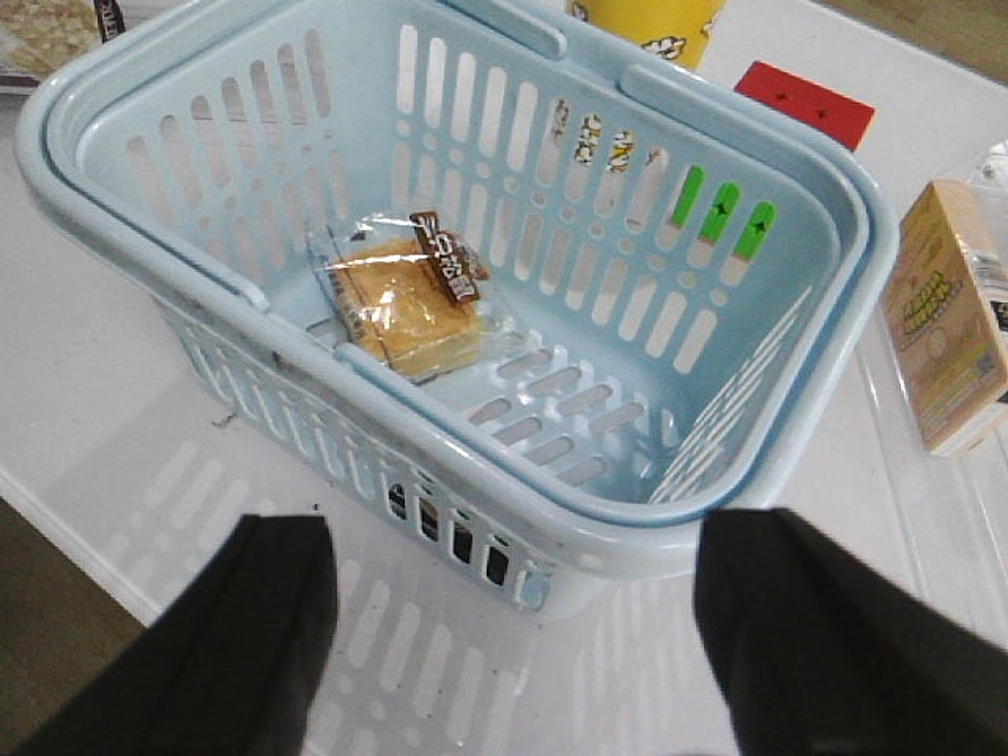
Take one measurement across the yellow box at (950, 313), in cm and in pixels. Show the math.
Real size ~ 15.9 cm
Edge pixels: (919, 197), (983, 437)
Size in the image = sqrt((983 - 919)**2 + (437 - 197)**2) = 248 px
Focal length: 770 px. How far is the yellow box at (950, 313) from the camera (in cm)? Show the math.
Depth = focal length * real size / size in the image = 770 * 15.9 / 248 = 49.4 cm
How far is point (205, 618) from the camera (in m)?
0.086
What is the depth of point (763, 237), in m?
0.370
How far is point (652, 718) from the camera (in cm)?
37.6
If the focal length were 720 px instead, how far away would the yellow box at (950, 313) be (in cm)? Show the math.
Depth = focal length * real size / size in the image = 720 * 15.9 / 248 = 46.2 cm
